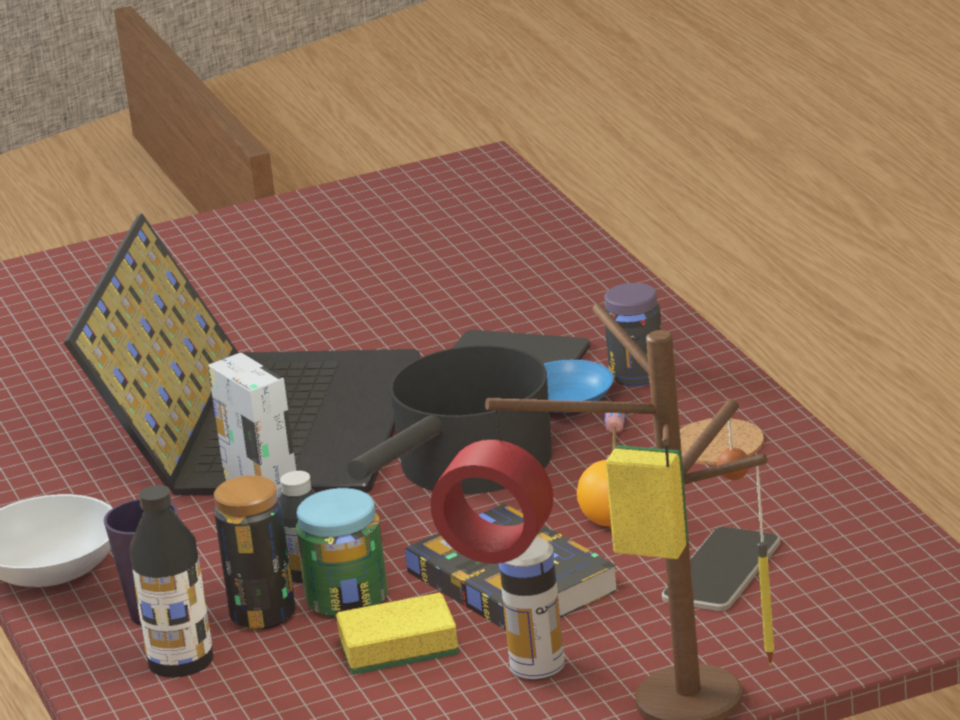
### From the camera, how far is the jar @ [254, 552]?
3.43 meters or so.

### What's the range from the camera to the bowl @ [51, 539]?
Depth: 3.67 meters.

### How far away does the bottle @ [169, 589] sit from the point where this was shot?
About 3.36 meters.

